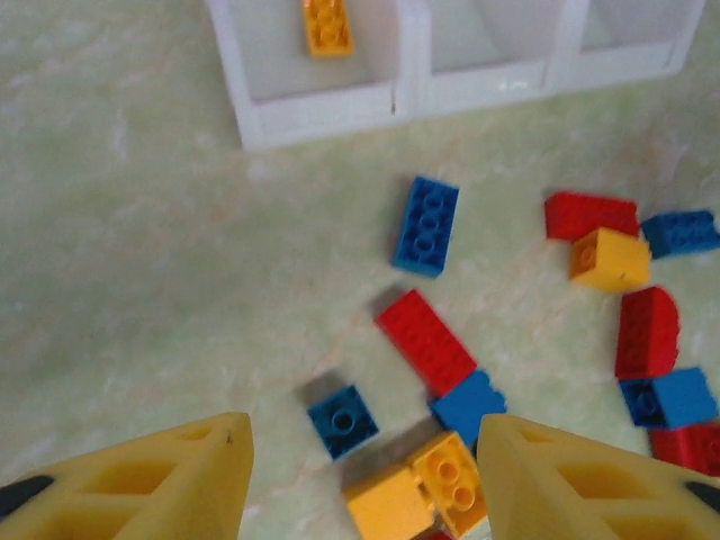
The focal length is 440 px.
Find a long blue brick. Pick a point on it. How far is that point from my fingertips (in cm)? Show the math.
Where the fingertips would meet: at (365, 407), depth ≈ 9.5 cm
Long blue brick: at (426, 225), depth ≈ 30.4 cm
Ahead = object depth − fingertip depth = 30.4 − 9.5 = 20.9 cm
Right of the fingertips ≈ 4.5 cm
Down from the fingertips ≈ -6.0 cm
Total distance = √(ahead² + right² + down²) = √(20.9² + 4.5² + (-6.0)²) = 22.2 cm
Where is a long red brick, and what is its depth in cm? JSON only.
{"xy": [426, 341], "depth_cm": 27.7}
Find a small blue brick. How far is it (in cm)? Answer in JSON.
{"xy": [343, 422], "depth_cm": 26.0}
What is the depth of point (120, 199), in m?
0.293
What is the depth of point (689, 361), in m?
0.323
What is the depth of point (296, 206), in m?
0.311
